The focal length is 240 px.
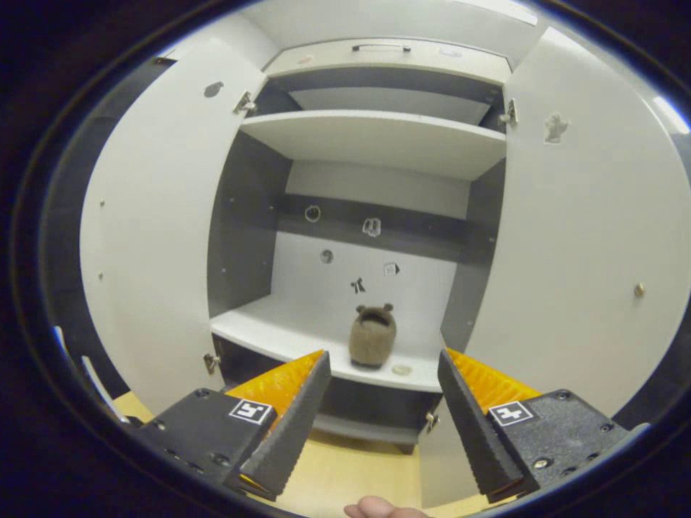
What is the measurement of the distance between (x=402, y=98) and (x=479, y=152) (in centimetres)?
26.7

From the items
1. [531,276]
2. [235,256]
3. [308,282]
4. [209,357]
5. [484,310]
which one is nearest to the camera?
[531,276]

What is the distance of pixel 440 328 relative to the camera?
0.526 metres

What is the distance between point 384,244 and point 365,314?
0.226 meters

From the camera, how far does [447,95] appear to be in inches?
13.37

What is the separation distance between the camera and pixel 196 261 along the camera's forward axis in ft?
1.146

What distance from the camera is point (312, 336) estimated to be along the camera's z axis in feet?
1.444

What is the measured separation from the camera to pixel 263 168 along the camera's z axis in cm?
49.9

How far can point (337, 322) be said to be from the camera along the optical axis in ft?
1.730

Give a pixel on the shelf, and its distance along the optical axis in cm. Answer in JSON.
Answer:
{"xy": [329, 343], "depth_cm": 41.9}

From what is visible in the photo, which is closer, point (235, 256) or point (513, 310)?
point (513, 310)

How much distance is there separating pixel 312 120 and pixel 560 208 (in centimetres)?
38.9

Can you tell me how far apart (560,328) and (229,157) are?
55.1 centimetres

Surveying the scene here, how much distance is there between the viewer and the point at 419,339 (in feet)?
1.532

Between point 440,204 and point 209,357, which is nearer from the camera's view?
point 209,357

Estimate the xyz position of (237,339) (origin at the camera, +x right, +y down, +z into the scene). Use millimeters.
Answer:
(-210, 167, 375)

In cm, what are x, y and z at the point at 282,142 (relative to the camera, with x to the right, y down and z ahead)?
(-15.7, -30.2, 45.5)

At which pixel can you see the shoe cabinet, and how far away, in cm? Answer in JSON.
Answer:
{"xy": [368, 137], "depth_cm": 37.2}

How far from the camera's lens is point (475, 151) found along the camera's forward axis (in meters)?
0.310
